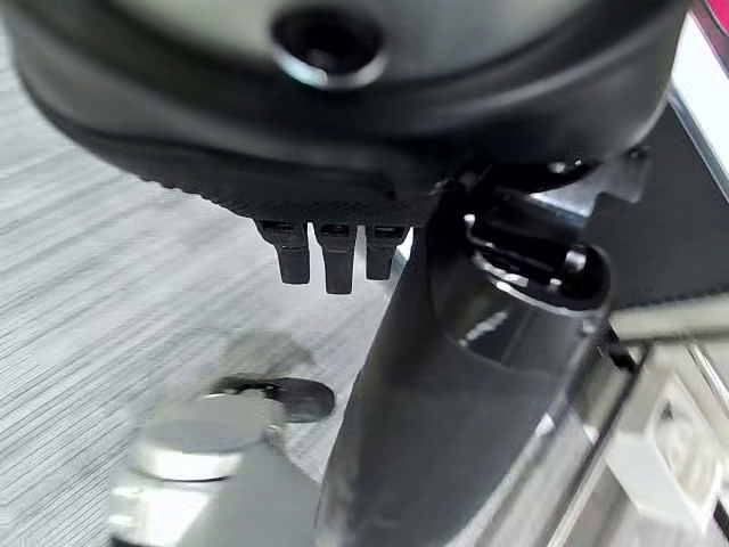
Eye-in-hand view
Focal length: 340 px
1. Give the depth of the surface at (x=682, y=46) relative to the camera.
About 10.3 in
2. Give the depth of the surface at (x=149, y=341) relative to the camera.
About 20.9 in
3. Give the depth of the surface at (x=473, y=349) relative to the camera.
About 3.0 in
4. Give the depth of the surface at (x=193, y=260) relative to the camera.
About 22.4 in
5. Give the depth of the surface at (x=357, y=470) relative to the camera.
About 4.1 in
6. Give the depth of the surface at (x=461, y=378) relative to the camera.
About 3.2 in
